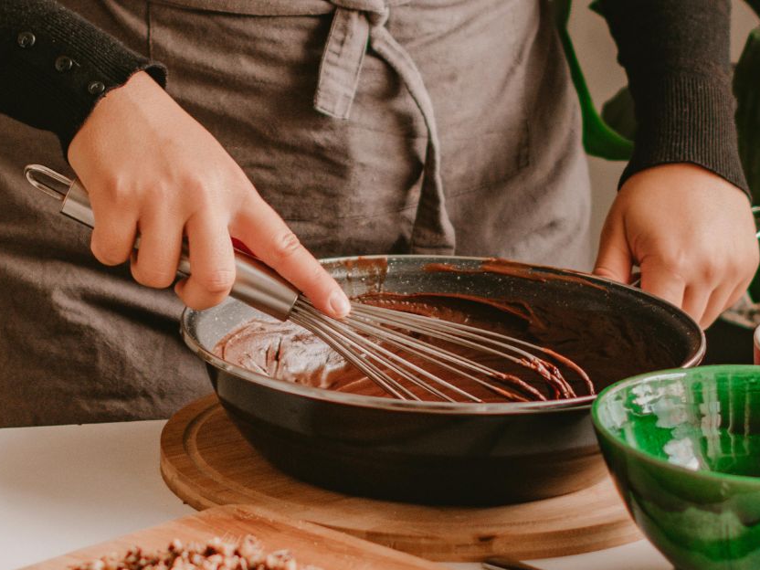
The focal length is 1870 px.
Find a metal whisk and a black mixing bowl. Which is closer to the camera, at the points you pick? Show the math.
Metal whisk: pixel (385, 333), depth ≈ 96.0 cm
Black mixing bowl: pixel (444, 430), depth ≈ 85.8 cm
Compare the depths: 85.8 < 96.0
Closer to the camera: black mixing bowl
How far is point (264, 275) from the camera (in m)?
0.94
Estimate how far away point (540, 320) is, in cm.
104.9
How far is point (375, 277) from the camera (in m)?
1.07
